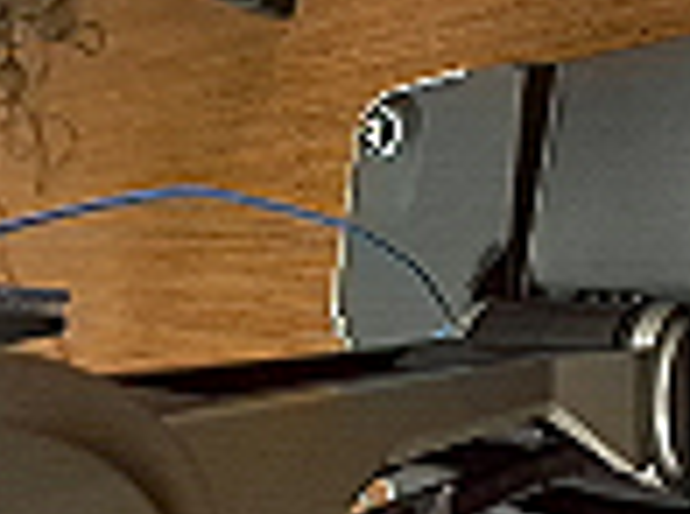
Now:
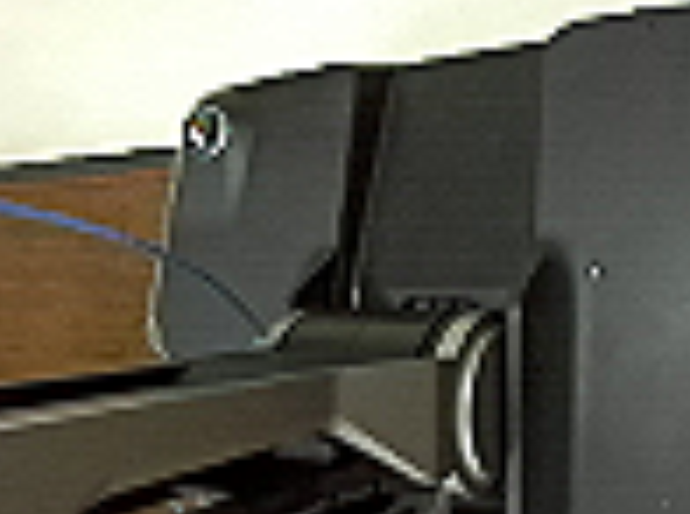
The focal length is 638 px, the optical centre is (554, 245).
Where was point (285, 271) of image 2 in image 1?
[462, 264]
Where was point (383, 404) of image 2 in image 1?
[595, 395]
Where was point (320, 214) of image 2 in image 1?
[494, 210]
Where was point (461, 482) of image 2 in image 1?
[657, 474]
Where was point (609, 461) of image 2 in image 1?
out of view
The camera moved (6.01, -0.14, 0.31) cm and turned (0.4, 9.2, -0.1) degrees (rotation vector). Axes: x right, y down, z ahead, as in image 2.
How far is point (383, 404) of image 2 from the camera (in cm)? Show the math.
Same point in image 1: (595, 395)
Lens distortion: small
Corrected for the turn = (595, 395) rotated by (-0.4, -9.2, 0.1) degrees = (492, 400)
Parallax in x = 492 − 383 = 109 px
Pixels from centre = 492 − 554 = -62 px
Depth = (focal length × move right − pixels from centre × move ahead) ÷ parallax = (638 × 6.01 − (-62) × 0.31) ÷ 109 = (3834.38 − (-19.22)) ÷ 109 = 3853.6 ÷ 109 = 35.4 cm
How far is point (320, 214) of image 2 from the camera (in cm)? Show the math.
Same point in image 1: (494, 210)
Lens distortion: small
Corrected for the turn = (494, 210) rotated by (-0.4, -9.2, 0.1) degrees = (388, 213)
Parallax in x = 388 − 320 = 68 px
Pixels from centre = 388 − 554 = -166 px
Depth = (focal length × move right − pixels from centre × move ahead) ÷ parallax = (638 × 6.01 − (-166) × 0.31) ÷ 68 = (3834.38 − (-51.46)) ÷ 68 = 3885.84 ÷ 68 = 57.1 cm
